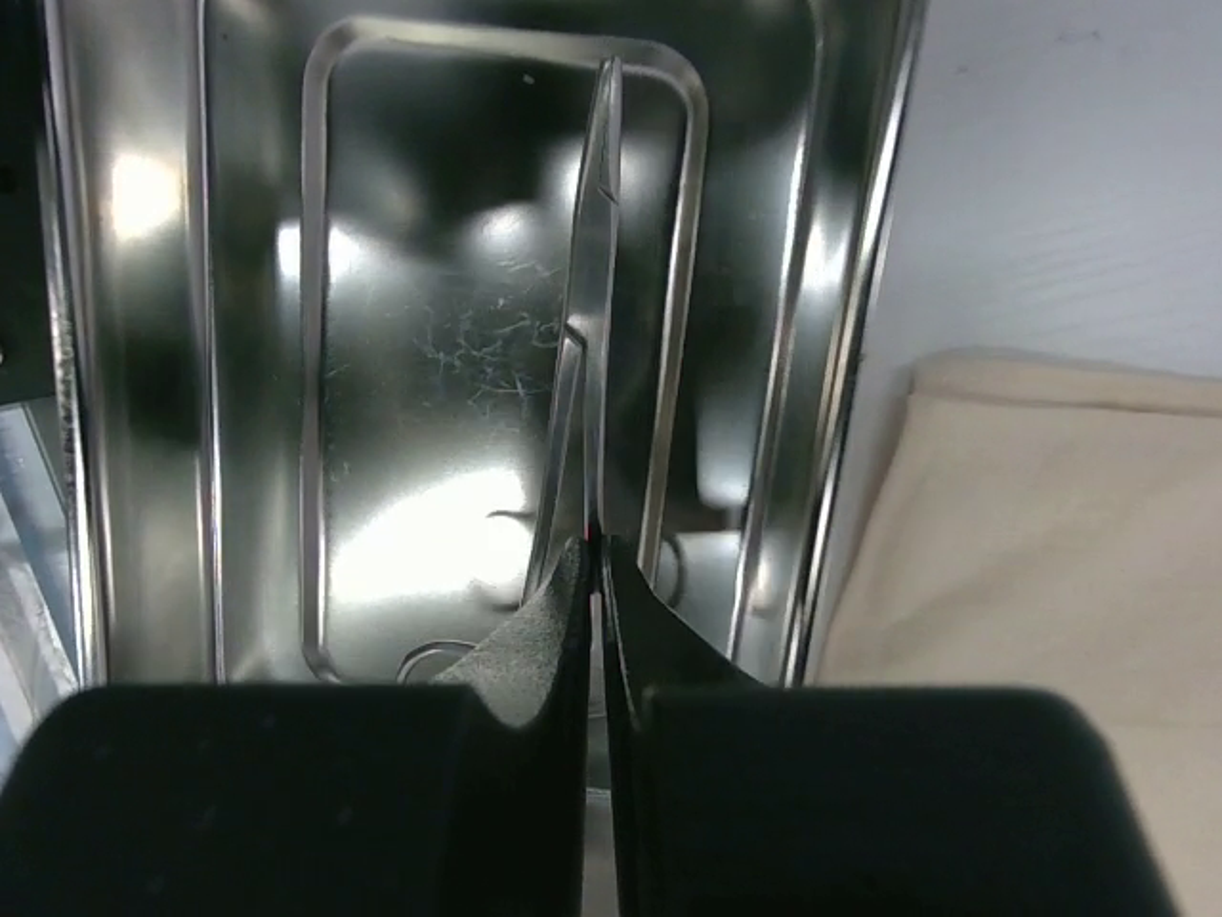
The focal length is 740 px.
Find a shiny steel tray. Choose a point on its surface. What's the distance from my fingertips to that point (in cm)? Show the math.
Where the fingertips would meet: pixel (597, 556), depth ≈ 14.9 cm
Shiny steel tray: pixel (308, 199), depth ≈ 17.6 cm
Ahead = object depth - fingertip depth = 17.6 - 14.9 = 2.7 cm
Right of the fingertips ≈ -6.9 cm
Down from the fingertips ≈ -8.2 cm
Total distance = √(ahead² + right² + down²) = √(2.7² + (-6.9)² + (-8.2)²) = 11.1 cm
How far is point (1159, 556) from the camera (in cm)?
18.7
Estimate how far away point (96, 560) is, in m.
0.163
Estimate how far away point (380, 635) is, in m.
0.202
